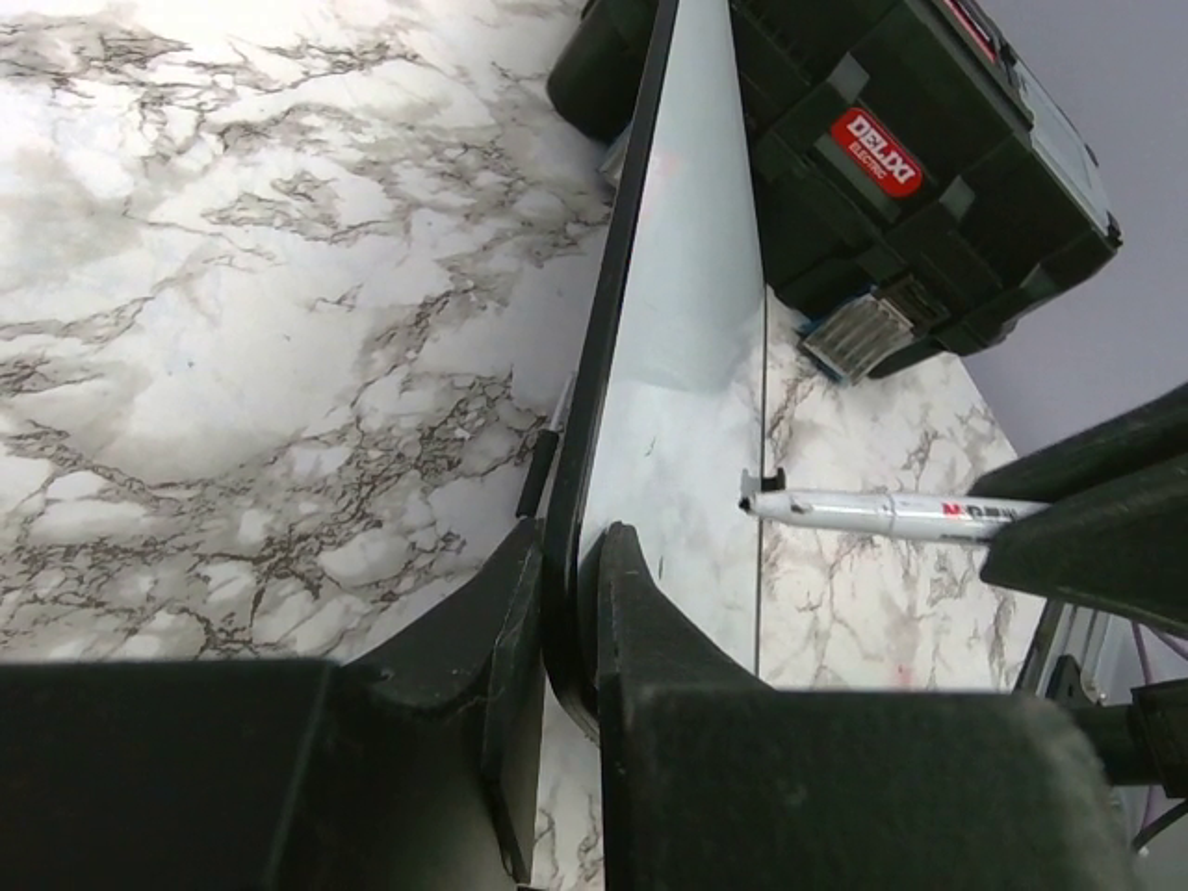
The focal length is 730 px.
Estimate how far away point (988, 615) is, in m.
0.638
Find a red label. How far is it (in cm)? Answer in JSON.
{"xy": [860, 134], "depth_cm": 47.3}
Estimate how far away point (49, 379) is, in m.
0.268
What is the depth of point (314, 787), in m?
0.040
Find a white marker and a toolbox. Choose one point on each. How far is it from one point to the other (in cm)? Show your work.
White marker: at (921, 518), depth ~ 14.9 cm
Toolbox: at (930, 195), depth ~ 49.9 cm
Offset in the image plane ~ 25.2 cm
Depth offset = 49.9 - 14.9 = 35.0 cm
Total distance = sqrt(offset in the image plane**2 + depth offset**2) = sqrt(25.2**2 + 35.0**2) = 43.1 cm
